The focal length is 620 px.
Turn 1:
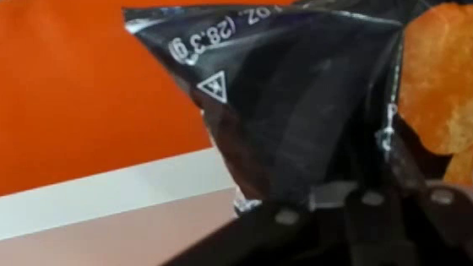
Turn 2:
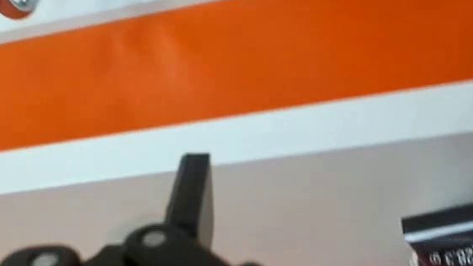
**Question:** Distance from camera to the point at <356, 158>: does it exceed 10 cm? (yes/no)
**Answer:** Yes.

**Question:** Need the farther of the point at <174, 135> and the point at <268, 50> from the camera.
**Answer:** The point at <268, 50>.

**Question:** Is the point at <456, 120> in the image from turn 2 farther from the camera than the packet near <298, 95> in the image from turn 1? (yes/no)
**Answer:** Yes.

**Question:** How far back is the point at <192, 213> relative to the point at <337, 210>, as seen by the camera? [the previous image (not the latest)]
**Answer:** Approx. 22.0 cm.

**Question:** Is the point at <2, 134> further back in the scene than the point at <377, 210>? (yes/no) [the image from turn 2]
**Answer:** Yes.

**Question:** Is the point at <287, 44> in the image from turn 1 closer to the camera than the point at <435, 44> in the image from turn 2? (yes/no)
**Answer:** Yes.

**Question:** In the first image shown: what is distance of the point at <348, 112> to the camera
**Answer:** Approx. 14.8 cm.

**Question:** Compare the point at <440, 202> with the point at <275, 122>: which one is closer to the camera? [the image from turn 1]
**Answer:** The point at <440, 202>.

